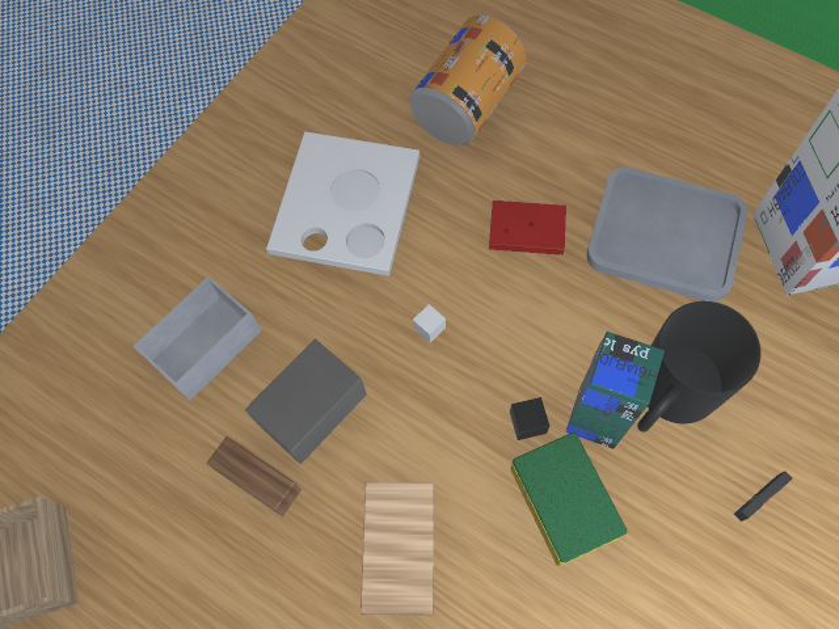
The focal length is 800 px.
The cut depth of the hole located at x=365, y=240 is 0.8 centimeters.
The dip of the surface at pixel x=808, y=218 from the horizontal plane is 90°.
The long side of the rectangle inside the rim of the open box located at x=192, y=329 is 8.3 centimeters.
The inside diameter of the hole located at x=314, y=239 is 2.5 centimeters.
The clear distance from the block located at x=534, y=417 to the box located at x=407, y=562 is 8.1 centimeters.
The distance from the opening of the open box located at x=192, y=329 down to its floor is 3.7 centimeters.
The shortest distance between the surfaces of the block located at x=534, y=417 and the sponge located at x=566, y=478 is 1.3 centimeters.
